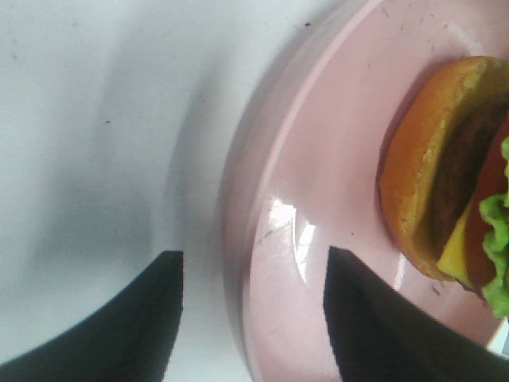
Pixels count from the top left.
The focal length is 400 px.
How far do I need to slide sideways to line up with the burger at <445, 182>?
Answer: right 7.6cm
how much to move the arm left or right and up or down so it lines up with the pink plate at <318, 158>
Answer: right 2.8cm / up 2.0cm
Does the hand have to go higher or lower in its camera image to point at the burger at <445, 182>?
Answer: up
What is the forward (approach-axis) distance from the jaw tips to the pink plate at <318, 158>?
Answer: about 5.5cm
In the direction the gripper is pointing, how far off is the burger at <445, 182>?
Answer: about 4.4cm
